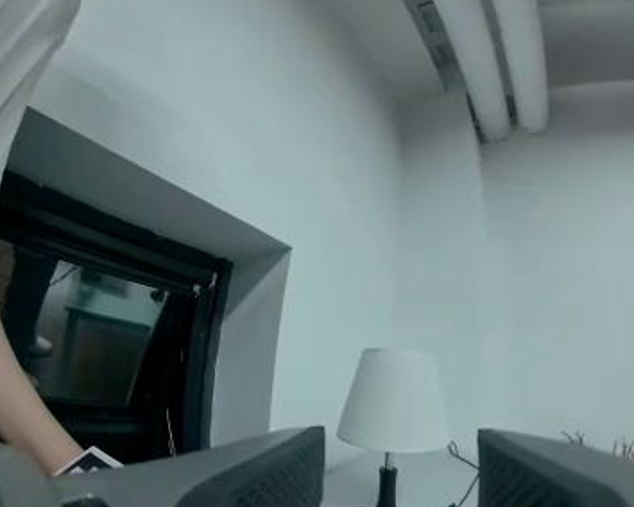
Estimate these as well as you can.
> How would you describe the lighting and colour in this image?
The image is fairly dim and soft, with a cool, bluish-green tint.
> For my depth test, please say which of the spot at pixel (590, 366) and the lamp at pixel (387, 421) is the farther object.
the spot at pixel (590, 366)
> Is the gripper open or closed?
It is open.
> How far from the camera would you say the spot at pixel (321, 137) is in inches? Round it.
roughly 35in
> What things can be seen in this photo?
There is a lamp with a white shade, a dark-framed window, pale walls, two pipes near the ceiling, part of a person's arm, and the gripper's fingers.
